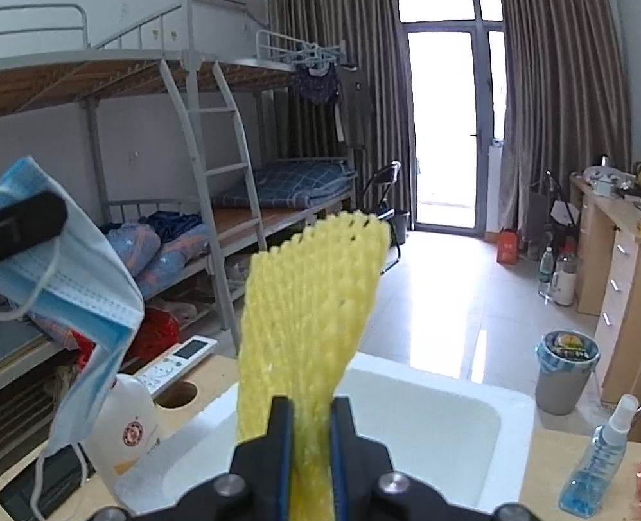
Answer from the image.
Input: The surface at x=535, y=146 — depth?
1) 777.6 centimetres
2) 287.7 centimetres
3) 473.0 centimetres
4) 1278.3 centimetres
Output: 2)
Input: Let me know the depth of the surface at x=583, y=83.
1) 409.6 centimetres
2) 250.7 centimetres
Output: 2)
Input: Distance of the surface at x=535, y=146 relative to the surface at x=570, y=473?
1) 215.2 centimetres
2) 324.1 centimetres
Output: 2)
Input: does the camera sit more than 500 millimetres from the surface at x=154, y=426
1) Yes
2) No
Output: 2)
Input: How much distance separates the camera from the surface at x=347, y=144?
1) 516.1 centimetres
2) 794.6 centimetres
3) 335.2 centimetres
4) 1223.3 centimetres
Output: 3)
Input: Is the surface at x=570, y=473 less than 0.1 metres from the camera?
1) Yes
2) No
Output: 2)
